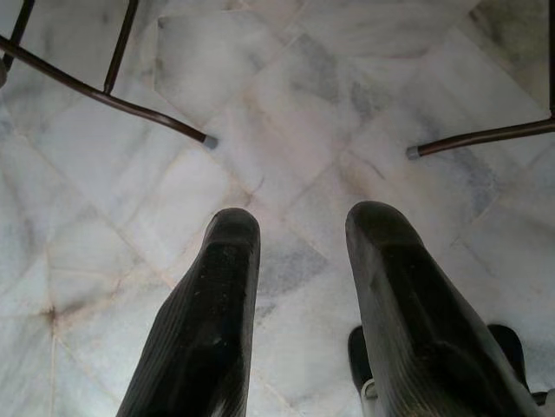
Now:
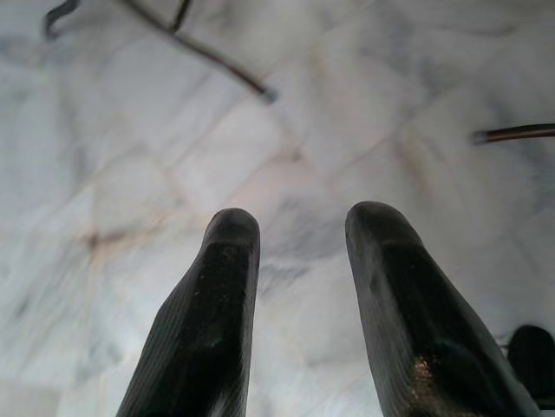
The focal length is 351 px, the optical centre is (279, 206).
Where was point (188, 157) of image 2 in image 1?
[139, 213]
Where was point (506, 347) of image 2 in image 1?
hidden
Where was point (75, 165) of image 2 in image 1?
[23, 239]
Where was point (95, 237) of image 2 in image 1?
[53, 310]
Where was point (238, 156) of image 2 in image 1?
[189, 205]
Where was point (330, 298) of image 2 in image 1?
[299, 331]
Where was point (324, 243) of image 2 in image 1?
[285, 278]
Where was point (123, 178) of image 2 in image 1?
[76, 244]
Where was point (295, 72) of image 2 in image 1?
[233, 115]
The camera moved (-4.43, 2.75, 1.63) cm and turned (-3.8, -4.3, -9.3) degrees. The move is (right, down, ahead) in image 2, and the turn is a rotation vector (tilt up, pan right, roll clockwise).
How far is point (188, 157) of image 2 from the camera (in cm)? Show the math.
Same point in image 1: (139, 213)
Lens distortion: small
Corrected for the turn = (139, 213) rotated by (3.8, 4.3, 9.3) degrees = (171, 170)
Parallax in x = 171 - 188 = -17 px
Pixels from centre = 171 - 279 = -108 px
Depth = (focal length * move right - pixels from centre * move ahead) / parallax = (351 * (-4.43) - (-108) * 1.63) / (-17) = (-1554.93 - (-176.04)) / (-17) = -1378.89 / (-17) = 81.1 cm
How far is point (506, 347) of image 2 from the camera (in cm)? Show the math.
Same point in image 1: hidden, so can't triangulate
Depth by eye ~ 62.4 cm
